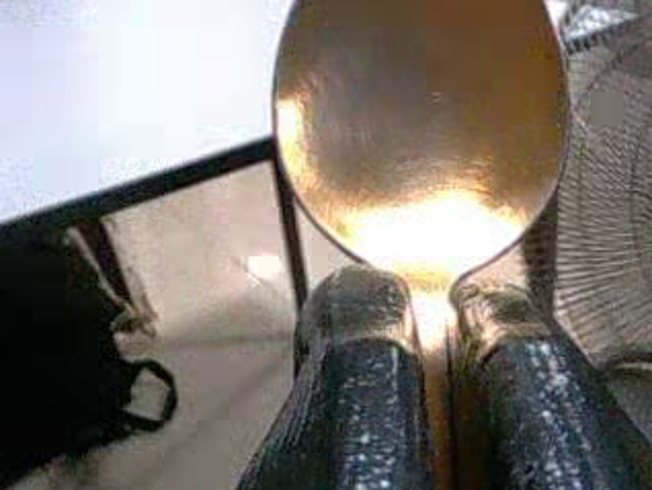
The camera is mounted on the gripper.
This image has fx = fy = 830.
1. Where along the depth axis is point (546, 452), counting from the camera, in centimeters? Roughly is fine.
Around 6 cm.
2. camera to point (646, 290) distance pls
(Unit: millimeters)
I'd estimate 541 mm.
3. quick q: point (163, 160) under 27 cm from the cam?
nope
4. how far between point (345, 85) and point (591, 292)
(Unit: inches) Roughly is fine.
Approximately 19 in.
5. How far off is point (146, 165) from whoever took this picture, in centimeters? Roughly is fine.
It's roughly 50 cm from the lens.
